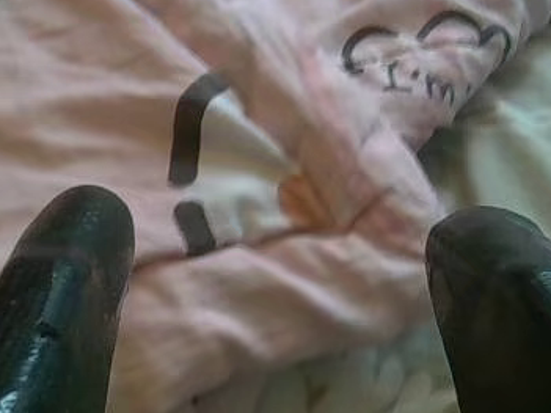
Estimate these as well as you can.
Let me know the depth of the spot at pixel (281, 157). [cm] Roughly is fine. Answer: The spot at pixel (281, 157) is at a depth of 23 centimetres.
Camera distance of the spot at pixel (372, 138) in cm? Roughly is fine. Answer: Relative to the camera, the spot at pixel (372, 138) sits at a depth of 24 centimetres.
Of the spot at pixel (91, 142) and the spot at pixel (369, 44), which has the smaller depth? Answer: Of the spot at pixel (91, 142) and the spot at pixel (369, 44), nearest the camera position is the spot at pixel (91, 142).
